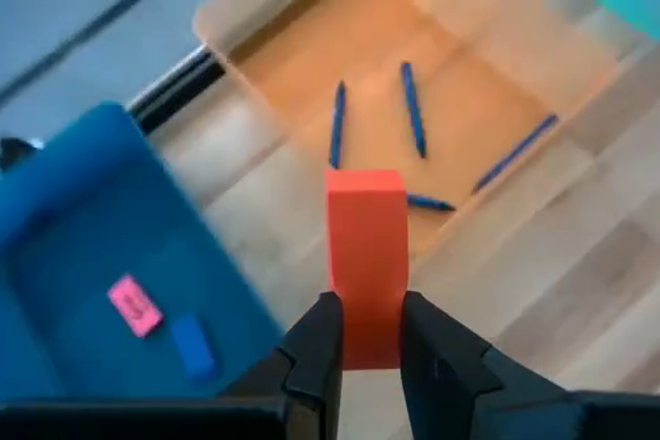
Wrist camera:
Q: In a mirrored copy of this image, which would be further left, the blue eraser seen at x=190, y=347 or the orange-red eraser seen at x=368, y=252?
A: the orange-red eraser
Q: To push the pink eraser seen at x=137, y=307 away from the orange-red eraser seen at x=368, y=252, should I put my hand on the right or left side of the pink eraser seen at x=137, y=307, as seen from the camera?
A: right
Q: With y measured upward from the image's bottom edge, which of the blue eraser seen at x=190, y=347 or the orange-red eraser seen at x=368, y=252 comes first when sorting by y ascending?
A: the blue eraser
Q: Suppose scene points in front of the lens get negative z values. Which object's z is the maximum of the two, the orange-red eraser seen at x=368, y=252 or the blue eraser seen at x=190, y=347?
A: the orange-red eraser
Q: From the middle of the image, which direction, right or left, should a sideways sweep go so that it reaches the border having never met the pink eraser seen at x=137, y=307?
A: right
Q: In 'the orange-red eraser seen at x=368, y=252 is ___ the camera than the blue eraser seen at x=190, y=347', which phrase, closer to or farther from, would make the sentence right?
A: closer to
